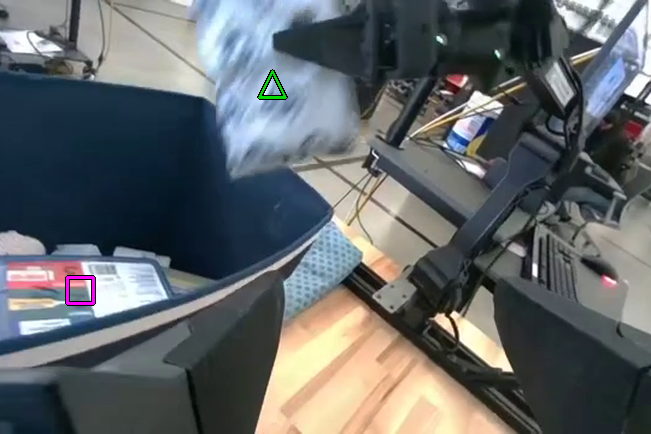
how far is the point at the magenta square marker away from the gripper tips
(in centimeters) 44.6
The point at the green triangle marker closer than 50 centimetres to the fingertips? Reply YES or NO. YES
